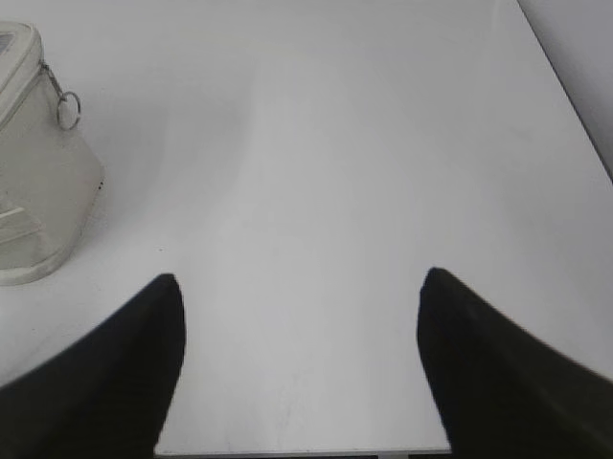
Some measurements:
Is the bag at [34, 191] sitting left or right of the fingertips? Left
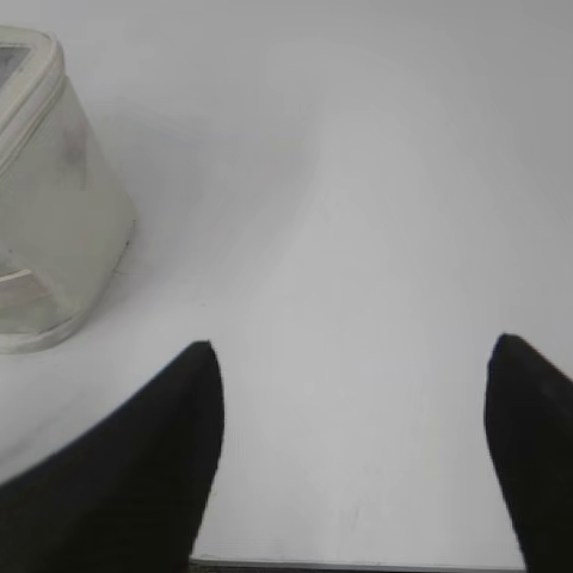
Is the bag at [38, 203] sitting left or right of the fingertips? Left
